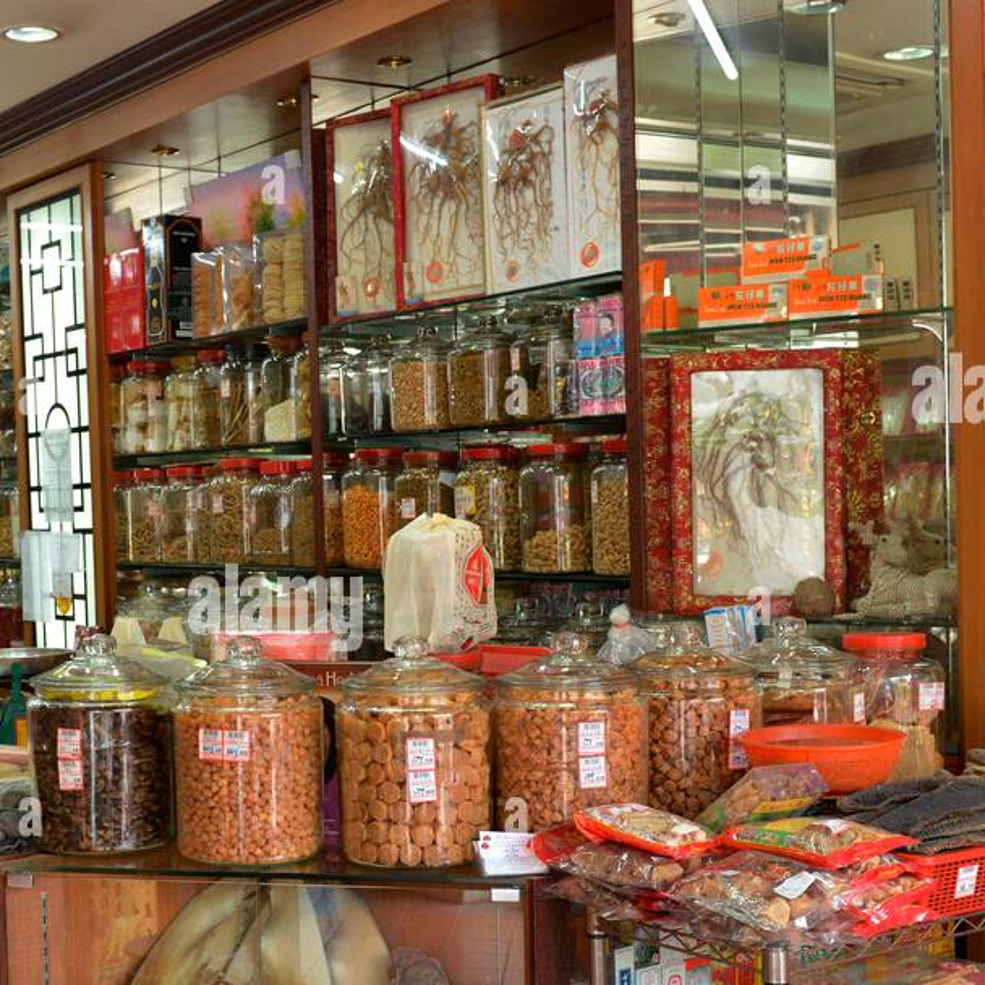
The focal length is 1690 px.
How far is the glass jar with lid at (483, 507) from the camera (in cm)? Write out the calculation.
Edges: (496, 443), (498, 569)
True span: about 33.8 cm
Span in the image = sqrt((498 - 496)^2 + (569 - 443)^2) = 126 px
Distance = focal length * true span / span in the image = 1690 * 33.8 / 126 = 453.3 cm
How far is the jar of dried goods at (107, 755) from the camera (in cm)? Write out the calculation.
Edges: (92, 629), (100, 856)
True span: about 34.2 cm
Span in the image = sqrt((100 - 92)^2 + (856 - 629)^2) = 227 px
Distance = focal length * true span / span in the image = 1690 * 34.2 / 227 = 254.6 cm
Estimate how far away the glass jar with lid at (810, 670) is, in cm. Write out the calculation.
Edges: (744, 661), (857, 661)
True span: about 19.6 cm
Span in the image = 857 - 744 = 113 px
Distance = focal length * true span / span in the image = 1690 * 19.6 / 113 = 293.1 cm
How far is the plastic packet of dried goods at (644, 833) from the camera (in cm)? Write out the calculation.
Edges: (575, 812), (717, 847)
True span: about 19.7 cm
Span in the image = sqrt((717 - 575)^2 + (847 - 812)^2) = 146 px
Distance = focal length * true span / span in the image = 1690 * 19.7 / 146 = 228.0 cm
